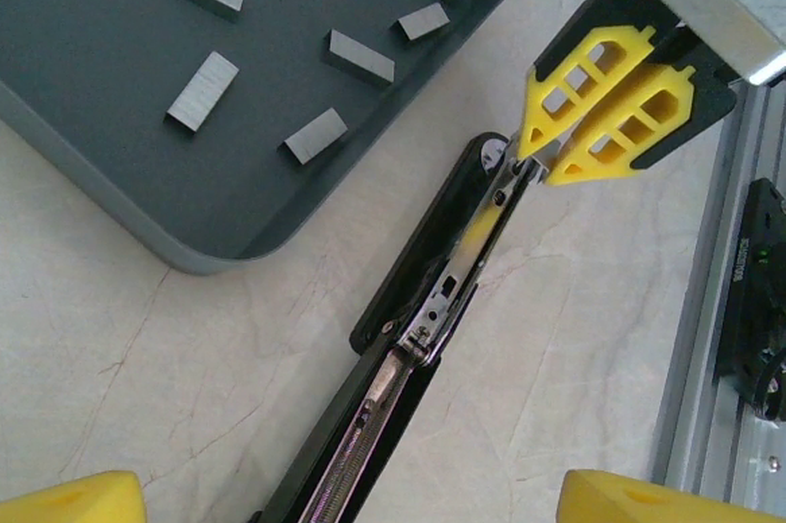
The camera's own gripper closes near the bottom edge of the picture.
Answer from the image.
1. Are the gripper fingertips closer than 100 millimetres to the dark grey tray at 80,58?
Nope.
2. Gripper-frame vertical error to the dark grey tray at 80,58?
68 millimetres up.
